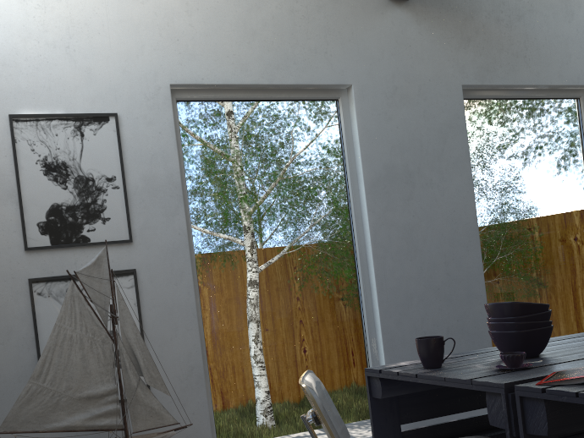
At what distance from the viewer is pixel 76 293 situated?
2.70 metres

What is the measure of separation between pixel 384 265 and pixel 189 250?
1062mm

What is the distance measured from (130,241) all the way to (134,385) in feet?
2.48

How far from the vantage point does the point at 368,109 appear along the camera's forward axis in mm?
3939

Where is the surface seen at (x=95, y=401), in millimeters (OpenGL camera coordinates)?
(-747, -685, -2690)

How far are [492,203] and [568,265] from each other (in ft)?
2.12

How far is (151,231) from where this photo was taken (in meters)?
3.34

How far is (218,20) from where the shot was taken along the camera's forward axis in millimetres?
3622

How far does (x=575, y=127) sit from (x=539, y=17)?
2.24ft

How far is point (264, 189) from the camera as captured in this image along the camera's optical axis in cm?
372

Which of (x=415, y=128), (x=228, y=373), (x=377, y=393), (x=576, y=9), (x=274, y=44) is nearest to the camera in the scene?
(x=377, y=393)

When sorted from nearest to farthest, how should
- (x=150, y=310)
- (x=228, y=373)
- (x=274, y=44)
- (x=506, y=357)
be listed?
(x=506, y=357) → (x=150, y=310) → (x=228, y=373) → (x=274, y=44)

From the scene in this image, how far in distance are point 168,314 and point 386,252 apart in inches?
47.9

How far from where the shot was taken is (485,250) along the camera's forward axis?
4260 millimetres

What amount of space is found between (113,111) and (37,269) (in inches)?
31.3

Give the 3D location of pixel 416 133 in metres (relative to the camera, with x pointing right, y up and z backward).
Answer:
(0.66, 0.45, -4.06)

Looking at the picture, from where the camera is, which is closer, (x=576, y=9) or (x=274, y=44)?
(x=274, y=44)

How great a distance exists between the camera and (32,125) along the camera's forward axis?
315 cm

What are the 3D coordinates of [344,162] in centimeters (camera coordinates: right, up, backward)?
(27, 29, -394)

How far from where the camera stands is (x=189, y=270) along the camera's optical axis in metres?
3.39

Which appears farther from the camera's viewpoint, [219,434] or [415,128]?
[415,128]

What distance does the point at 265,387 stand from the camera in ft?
11.7

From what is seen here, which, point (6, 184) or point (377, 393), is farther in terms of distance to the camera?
point (6, 184)
